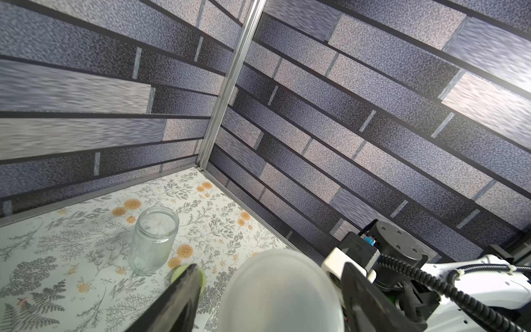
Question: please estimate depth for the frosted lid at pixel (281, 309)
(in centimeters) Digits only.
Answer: 8.1

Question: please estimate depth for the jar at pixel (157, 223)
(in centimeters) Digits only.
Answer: 37.9

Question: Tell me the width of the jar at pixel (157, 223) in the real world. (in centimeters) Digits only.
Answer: 7.4

